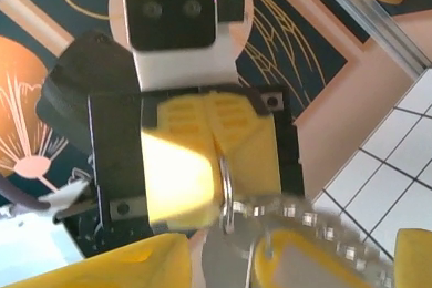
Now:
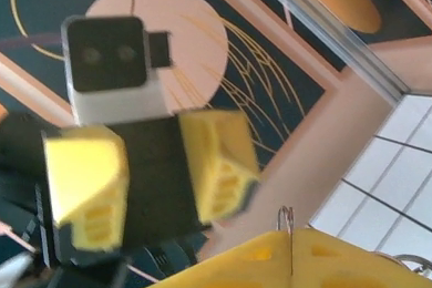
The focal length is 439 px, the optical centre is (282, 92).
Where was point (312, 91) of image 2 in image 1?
[335, 61]
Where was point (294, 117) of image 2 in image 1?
[315, 86]
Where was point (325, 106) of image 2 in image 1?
[346, 77]
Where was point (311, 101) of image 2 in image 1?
[333, 71]
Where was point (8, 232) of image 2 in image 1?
[40, 176]
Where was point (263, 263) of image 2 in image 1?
on the gripper
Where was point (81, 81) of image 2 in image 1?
moved
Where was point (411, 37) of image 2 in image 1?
out of view
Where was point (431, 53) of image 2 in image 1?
out of view
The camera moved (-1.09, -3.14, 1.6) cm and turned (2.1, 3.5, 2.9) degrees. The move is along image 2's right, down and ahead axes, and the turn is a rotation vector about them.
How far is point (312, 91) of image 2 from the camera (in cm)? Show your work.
Same point in image 1: (335, 61)
Lens distortion: small
Corrected for the turn = (335, 61) rotated by (-2.1, -3.5, -2.9) degrees = (307, 75)
Shift in y = 75 - 91 = -16 px
Pixels from centre = 75 - 92 = -17 px
Depth = (focal length · move down - pixels from centre · move ahead) / shift = (439 · (-3.14) - (-17) · 1.6) / (-16) = (-1378.46 - (-27.2)) / (-16) = -1351.26 / (-16) = 84.5 cm
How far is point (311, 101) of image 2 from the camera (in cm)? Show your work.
Same point in image 1: (333, 71)
Lens distortion: small
Corrected for the turn = (333, 71) rotated by (-2.1, -3.5, -2.9) degrees = (305, 85)
Shift in y = 85 - 101 = -16 px
Pixels from centre = 85 - 92 = -7 px
Depth = (focal length · move down - pixels from centre · move ahead) / shift = (439 · (-3.14) - (-7) · 1.6) / (-16) = (-1378.46 - (-11.2)) / (-16) = -1367.26 / (-16) = 85.5 cm
